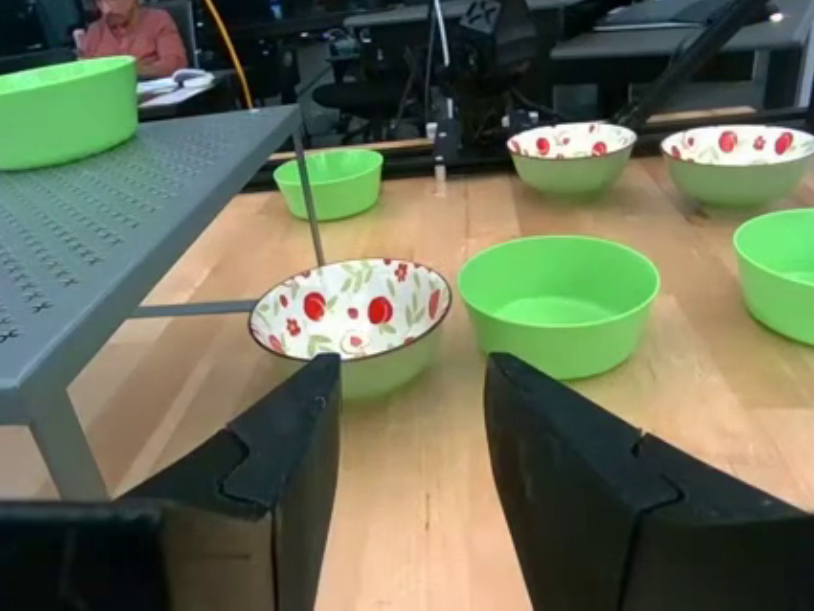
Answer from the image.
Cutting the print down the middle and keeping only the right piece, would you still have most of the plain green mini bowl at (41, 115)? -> no
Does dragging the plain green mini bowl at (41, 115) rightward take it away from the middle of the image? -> no
